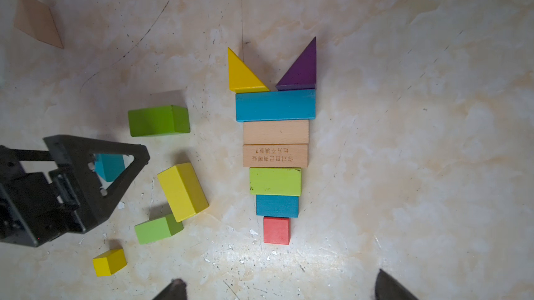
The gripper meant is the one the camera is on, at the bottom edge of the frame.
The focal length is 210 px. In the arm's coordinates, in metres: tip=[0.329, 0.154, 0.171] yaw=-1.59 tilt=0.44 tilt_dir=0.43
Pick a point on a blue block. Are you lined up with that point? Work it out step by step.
Blue block: pixel (277, 206)
Spot straight below the gripper: (308, 205)
Gap right in the picture ≈ -0.036 m
Gap up in the picture ≈ 0.001 m
Picture right, in the arm's axes = (cos(yaw), sin(yaw)) = (cos(-1.59), sin(-1.59)) = (-0.019, -1.000)
Picture up, in the arm's axes = (-sin(yaw), cos(yaw)) = (1.000, -0.019)
Move = gap right * picture right + gap up * picture up = -0.036 * (-0.019, -1.000) + 0.001 * (1.000, -0.019) = (0.002, 0.036) m
New position = tip + move = (0.329, 0.154) + (0.002, 0.036) = (0.331, 0.190) m
Distance to move = sqrt(0.002^2 + 0.036^2) = 0.036 m
Lined up (within 0.02 m)? 0.036 >= 0.02, so no
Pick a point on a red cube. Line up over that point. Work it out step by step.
Red cube: pixel (276, 230)
Spot straight below the gripper: (308, 205)
Gap right in the picture ≈ -0.037 m
Gap up in the picture ≈ -0.026 m
Picture right, in the arm's axes = (cos(yaw), sin(yaw)) = (cos(-1.59), sin(-1.59)) = (-0.019, -1.000)
Picture up, in the arm's axes = (-sin(yaw), cos(yaw)) = (1.000, -0.019)
Move = gap right * picture right + gap up * picture up = -0.037 * (-0.019, -1.000) + (-0.026) * (1.000, -0.019) = (-0.025, 0.037) m
New position = tip + move = (0.329, 0.154) + (-0.025, 0.037) = (0.304, 0.191) m
Distance to move = sqrt((-0.025)^2 + 0.037^2) = 0.045 m
Lined up before moving (within 0.02 m)? 0.045 >= 0.02, so no
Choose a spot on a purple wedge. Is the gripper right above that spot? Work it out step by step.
Purple wedge: pixel (300, 70)
Spot straight below the gripper: (308, 205)
Gap right in the picture ≈ -0.009 m
Gap up in the picture ≈ 0.135 m
Picture right, in the arm's axes = (cos(yaw), sin(yaw)) = (cos(-1.59), sin(-1.59)) = (-0.019, -1.000)
Picture up, in the arm's axes = (-sin(yaw), cos(yaw)) = (1.000, -0.019)
Move = gap right * picture right + gap up * picture up = -0.009 * (-0.019, -1.000) + 0.135 * (1.000, -0.019) = (0.135, 0.006) m
New position = tip + move = (0.329, 0.154) + (0.135, 0.006) = (0.464, 0.160) m
Distance to move = sqrt(0.135^2 + 0.006^2) = 0.135 m
Lined up (within 0.02 m)? 0.135 >= 0.02, so no
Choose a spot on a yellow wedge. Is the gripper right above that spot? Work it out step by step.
Yellow wedge: pixel (243, 75)
Spot straight below the gripper: (308, 205)
Gap right in the picture ≈ -0.068 m
Gap up in the picture ≈ 0.133 m
Picture right, in the arm's axes = (cos(yaw), sin(yaw)) = (cos(-1.59), sin(-1.59)) = (-0.019, -1.000)
Picture up, in the arm's axes = (-sin(yaw), cos(yaw)) = (1.000, -0.019)
Move = gap right * picture right + gap up * picture up = -0.068 * (-0.019, -1.000) + 0.133 * (1.000, -0.019) = (0.134, 0.065) m
New position = tip + move = (0.329, 0.154) + (0.134, 0.065) = (0.463, 0.219) m
Distance to move = sqrt(0.134^2 + 0.065^2) = 0.149 m
Lined up (within 0.02 m)? 0.149 >= 0.02, so no
